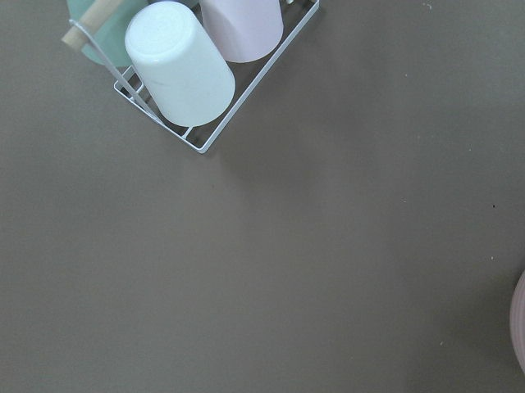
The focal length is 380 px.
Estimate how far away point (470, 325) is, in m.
0.380
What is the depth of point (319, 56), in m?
0.441
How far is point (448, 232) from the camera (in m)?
0.397
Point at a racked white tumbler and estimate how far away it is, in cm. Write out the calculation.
Position in the image: (179, 65)
Edge pixels: (145, 84), (212, 43)
Apparent size = √((212 - 145)² + (84 - 43)²) = 79 px
True size ≈ 6.2 cm
Distance from the camera = focal length × true size / apparent size = 380 × 6.2 / 79 = 29.8 cm
